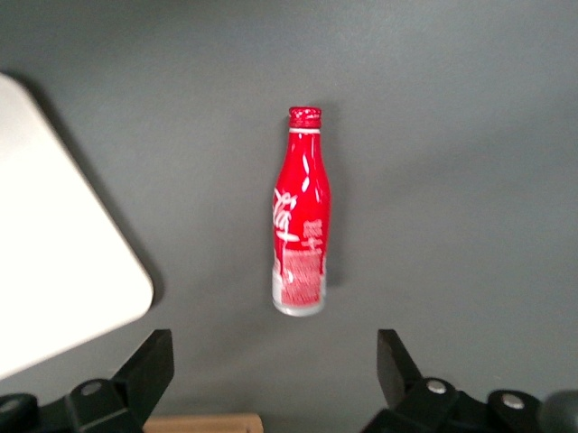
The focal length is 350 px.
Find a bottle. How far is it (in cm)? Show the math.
Pixel: (302, 196)
Endpoints: (301, 106), (301, 316)
Size in pixels = 316 - 106 = 210 px
Real size ≈ 18.3 cm
Depth = focal length · real size / size in pixels = 350 · 18.3 / 210 = 30.5 cm
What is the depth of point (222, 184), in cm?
33.4
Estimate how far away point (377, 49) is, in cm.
30.2
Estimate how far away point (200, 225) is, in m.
0.345
